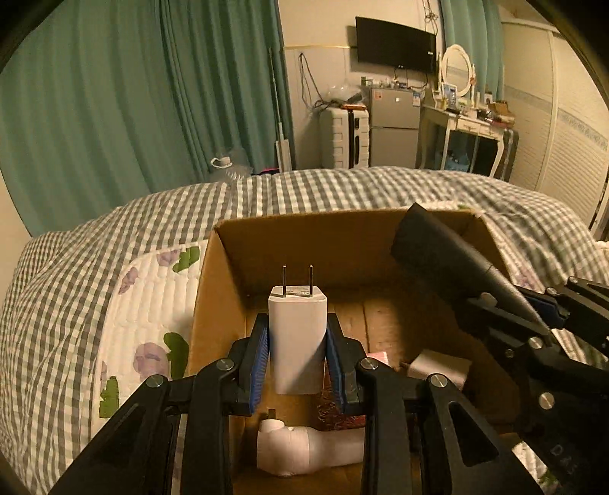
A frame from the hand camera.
depth of the suitcase at (345, 137)
Report lengths in centimetres. A rough figure will do. Tell me briefly.
About 142 cm from the camera.
depth of the white plug charger at (298, 335)
Report lengths in centimetres. A rough figure will do. Tell me briefly.
About 10 cm from the camera.
depth of the grey checked cover at (343, 190)
Report lengths in centimetres. A rough figure will do. Tell me briefly.
About 36 cm from the camera.
depth of the dressing table at (468, 126)
Report lengths in centimetres. A rough figure will do. Tell me briefly.
About 122 cm from the camera.
depth of the small fridge at (394, 126)
Report lengths in centimetres. A rough figure will do. Tell me briefly.
About 138 cm from the camera.
